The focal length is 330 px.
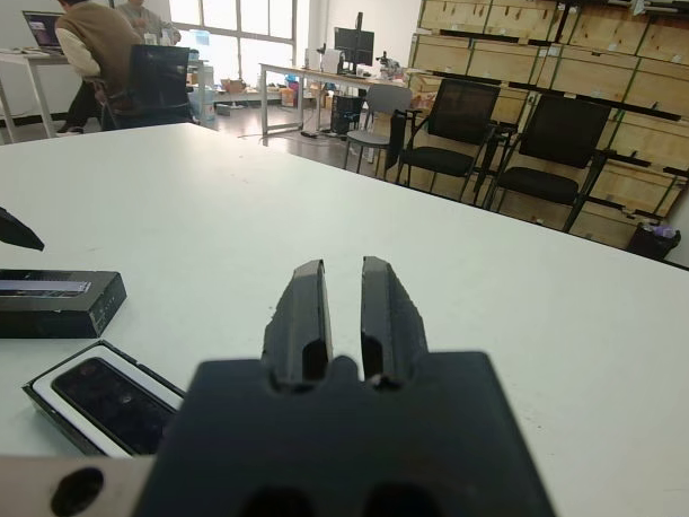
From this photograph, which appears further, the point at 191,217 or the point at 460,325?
the point at 191,217

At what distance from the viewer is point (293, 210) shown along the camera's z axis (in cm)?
49.9

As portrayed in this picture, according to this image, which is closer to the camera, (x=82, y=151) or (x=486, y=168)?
(x=82, y=151)

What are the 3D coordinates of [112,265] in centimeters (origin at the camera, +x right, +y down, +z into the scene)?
(-22.7, 0.7, 33.0)

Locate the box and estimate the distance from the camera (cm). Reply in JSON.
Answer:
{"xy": [44, 391], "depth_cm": 18.3}

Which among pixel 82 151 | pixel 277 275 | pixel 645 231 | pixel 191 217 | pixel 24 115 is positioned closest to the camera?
pixel 277 275

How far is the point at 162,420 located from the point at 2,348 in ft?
0.502

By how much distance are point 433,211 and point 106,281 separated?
0.445 metres

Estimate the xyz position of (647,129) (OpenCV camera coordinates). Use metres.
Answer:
(1.844, -0.786, 2.015)

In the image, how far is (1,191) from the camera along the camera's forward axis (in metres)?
0.447

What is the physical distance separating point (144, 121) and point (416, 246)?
2.284m

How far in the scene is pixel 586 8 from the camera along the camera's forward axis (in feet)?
7.323

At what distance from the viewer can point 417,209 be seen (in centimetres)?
55.0

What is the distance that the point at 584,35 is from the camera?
89.40 inches

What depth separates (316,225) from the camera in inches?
18.19

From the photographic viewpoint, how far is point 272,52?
4.861 m

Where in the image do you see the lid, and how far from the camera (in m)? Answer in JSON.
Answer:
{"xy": [44, 304], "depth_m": 0.238}

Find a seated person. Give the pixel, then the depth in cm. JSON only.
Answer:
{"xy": [90, 36], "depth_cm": 178.6}

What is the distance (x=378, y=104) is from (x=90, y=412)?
2.832m

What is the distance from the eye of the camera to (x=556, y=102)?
2.190m
